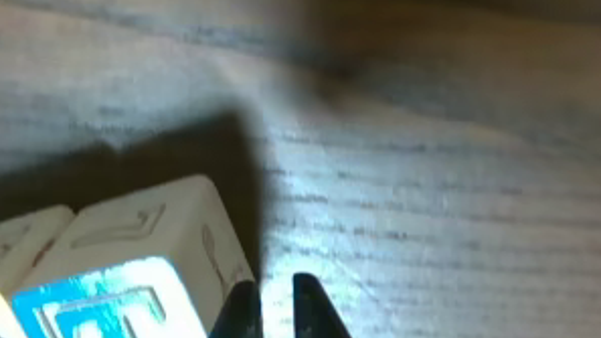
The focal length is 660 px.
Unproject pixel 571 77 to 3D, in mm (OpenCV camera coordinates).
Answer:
(47, -16, 116)

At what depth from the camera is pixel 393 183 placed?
12.7cm

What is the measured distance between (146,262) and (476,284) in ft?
0.218

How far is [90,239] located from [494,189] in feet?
0.244

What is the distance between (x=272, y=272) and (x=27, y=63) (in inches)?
2.51

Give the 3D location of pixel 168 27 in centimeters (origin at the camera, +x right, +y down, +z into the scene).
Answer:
(-2.4, -2.6, 11.8)

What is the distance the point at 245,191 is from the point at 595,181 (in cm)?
6.5

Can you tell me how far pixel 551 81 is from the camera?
117 mm

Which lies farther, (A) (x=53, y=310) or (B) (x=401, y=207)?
(B) (x=401, y=207)

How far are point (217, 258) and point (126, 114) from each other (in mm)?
33

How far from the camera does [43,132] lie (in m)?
0.128

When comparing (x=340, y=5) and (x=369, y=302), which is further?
(x=369, y=302)

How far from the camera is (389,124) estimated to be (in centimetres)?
12.2

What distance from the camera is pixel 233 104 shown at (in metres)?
0.123

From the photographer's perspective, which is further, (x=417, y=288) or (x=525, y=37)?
(x=417, y=288)

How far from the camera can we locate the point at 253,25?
116mm

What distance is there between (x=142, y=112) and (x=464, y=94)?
0.197ft

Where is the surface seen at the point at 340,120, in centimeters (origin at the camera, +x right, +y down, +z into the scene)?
(0.7, -0.9, 12.3)

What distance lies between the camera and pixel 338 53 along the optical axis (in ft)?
0.385

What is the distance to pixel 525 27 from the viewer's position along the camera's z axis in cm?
11.3

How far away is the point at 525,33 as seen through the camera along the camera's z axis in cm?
11.4
